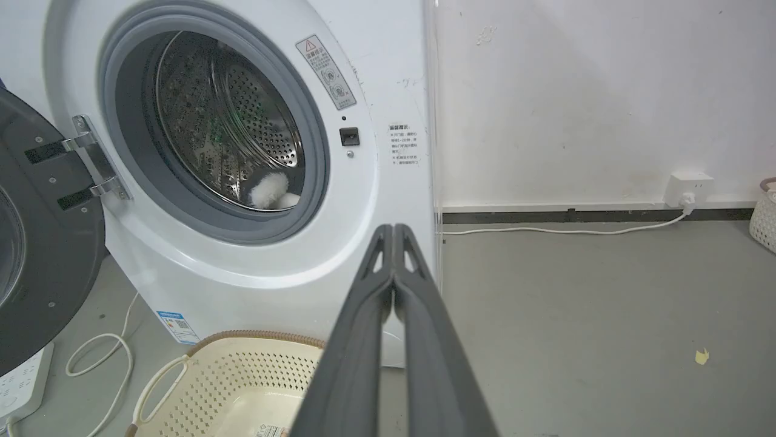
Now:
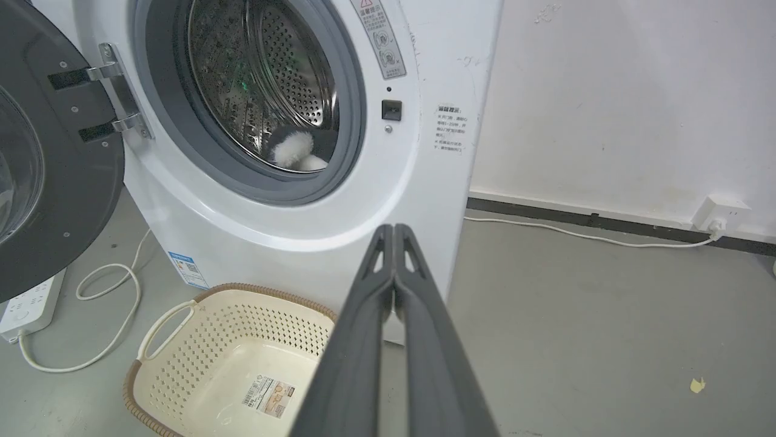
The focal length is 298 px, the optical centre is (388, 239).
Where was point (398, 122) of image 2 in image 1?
[357, 147]
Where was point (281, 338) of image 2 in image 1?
[281, 383]
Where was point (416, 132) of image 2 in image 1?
[374, 153]
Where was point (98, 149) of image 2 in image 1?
[77, 215]
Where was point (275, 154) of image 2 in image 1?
[252, 197]
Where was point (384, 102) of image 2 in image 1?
[342, 130]
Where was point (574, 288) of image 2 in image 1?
[565, 283]
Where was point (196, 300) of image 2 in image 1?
[188, 354]
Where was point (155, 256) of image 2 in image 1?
[144, 320]
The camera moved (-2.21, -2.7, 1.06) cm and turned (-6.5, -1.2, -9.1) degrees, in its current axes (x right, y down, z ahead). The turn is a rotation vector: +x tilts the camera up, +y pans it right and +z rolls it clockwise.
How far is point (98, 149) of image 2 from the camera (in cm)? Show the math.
In image 1: (77, 215)
Lens distortion: too large to triangulate
Estimated depth ≈ 46.0 cm
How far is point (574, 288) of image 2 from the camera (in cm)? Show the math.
In image 1: (565, 283)
Lens distortion: small
Corrected for the turn = (565, 283) rotated by (6.5, 1.2, 9.1) degrees = (564, 277)
Shift in y = 277 - 288 = -11 px
Pixels from centre = 277 - 239 = 38 px
Depth = (focal length × move down - pixels from centre × move ahead) / shift = (298 × (-2.7) - 38 × 1.06) / (-11) = (-804.6 - 40.28) / (-11) = -844.88 / (-11) = 76.8 cm
